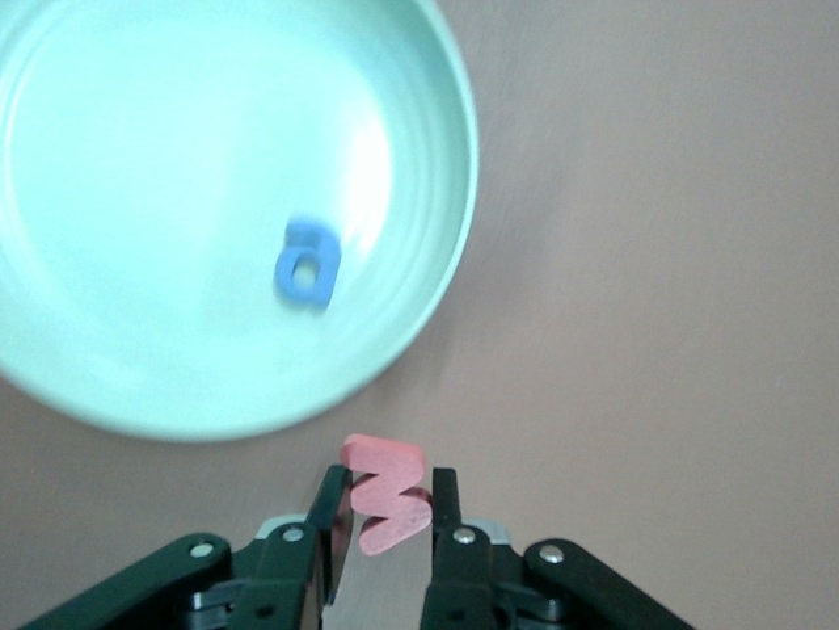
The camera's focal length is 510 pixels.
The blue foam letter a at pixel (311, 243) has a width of 2 cm.
